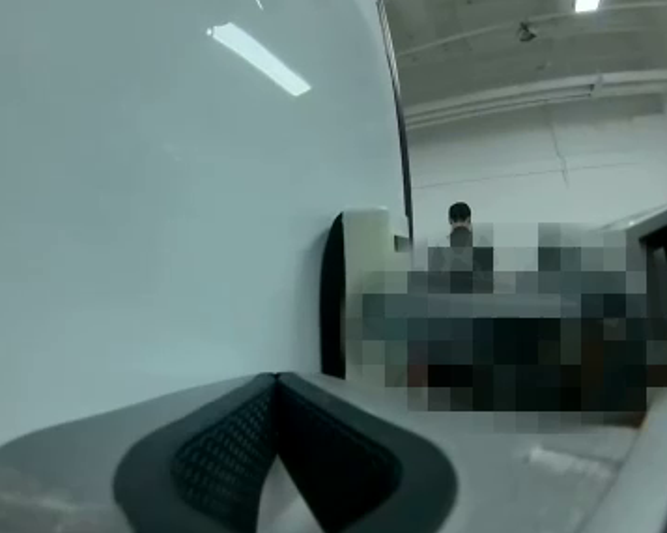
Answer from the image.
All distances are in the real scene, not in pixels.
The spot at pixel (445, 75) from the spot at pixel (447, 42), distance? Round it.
1 foot

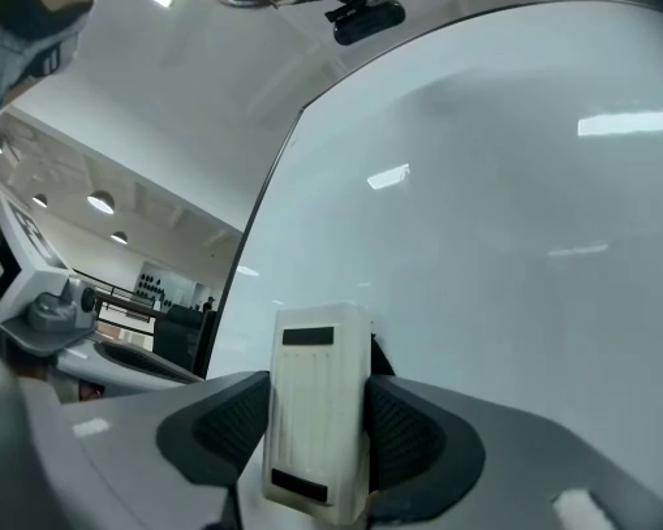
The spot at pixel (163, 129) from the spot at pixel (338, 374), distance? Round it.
9 feet

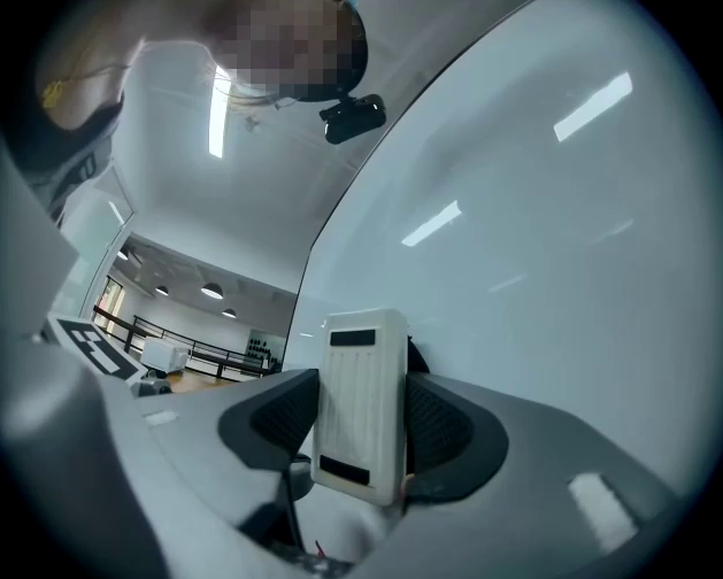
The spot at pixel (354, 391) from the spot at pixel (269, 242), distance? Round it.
10 feet

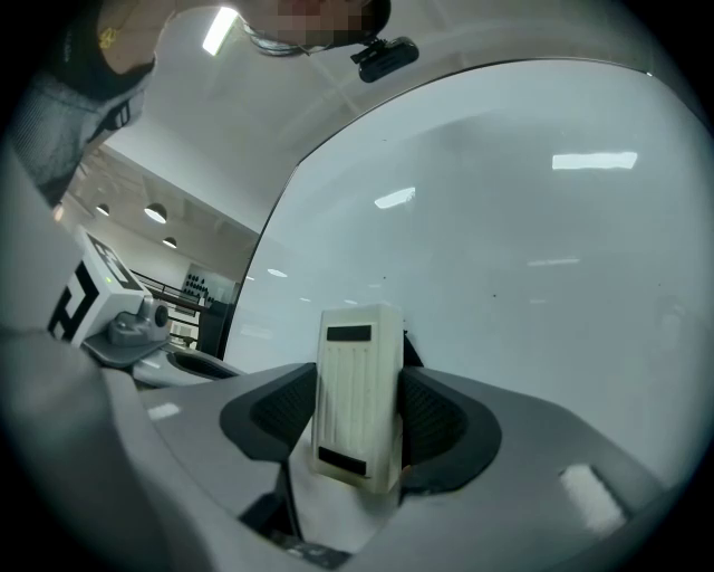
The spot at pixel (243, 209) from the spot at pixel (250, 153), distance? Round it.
3 feet

